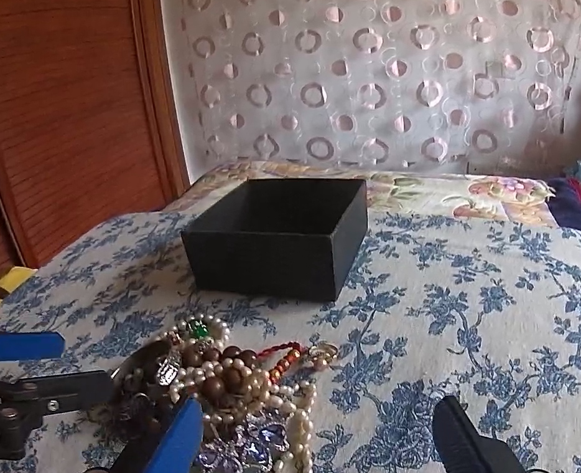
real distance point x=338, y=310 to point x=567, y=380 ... 17 cm.
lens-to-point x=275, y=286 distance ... 30 cm.
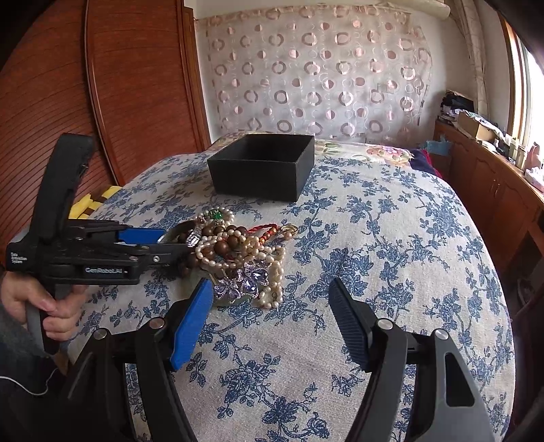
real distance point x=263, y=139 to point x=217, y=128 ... 220 cm.
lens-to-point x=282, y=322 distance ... 15 cm.
